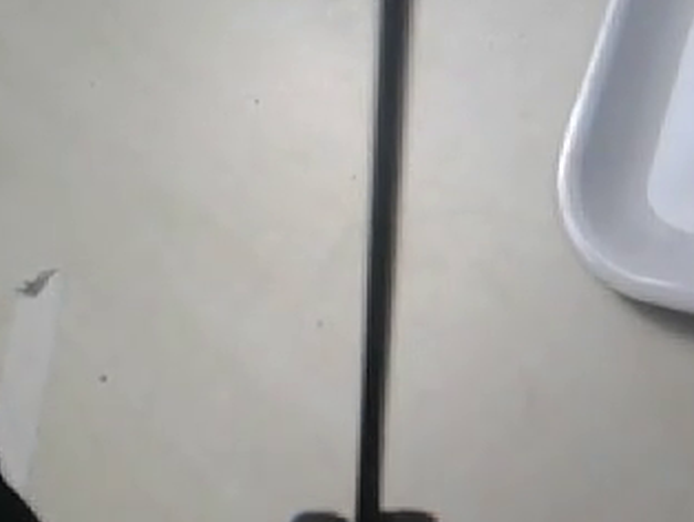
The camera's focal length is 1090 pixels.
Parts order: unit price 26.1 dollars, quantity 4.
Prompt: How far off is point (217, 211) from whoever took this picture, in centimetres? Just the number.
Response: 31.6

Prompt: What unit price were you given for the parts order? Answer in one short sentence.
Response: The unit price is 26.1 dollars.

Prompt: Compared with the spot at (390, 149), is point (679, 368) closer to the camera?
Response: Yep.

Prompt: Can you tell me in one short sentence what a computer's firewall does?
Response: A firewall filters network traffic to block unwanted connections.

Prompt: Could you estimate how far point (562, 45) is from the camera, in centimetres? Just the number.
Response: 27.3

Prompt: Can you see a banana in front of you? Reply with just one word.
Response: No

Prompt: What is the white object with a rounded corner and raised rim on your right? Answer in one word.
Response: Tray

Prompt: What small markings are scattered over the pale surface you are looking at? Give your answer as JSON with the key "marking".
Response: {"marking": "dark specks"}

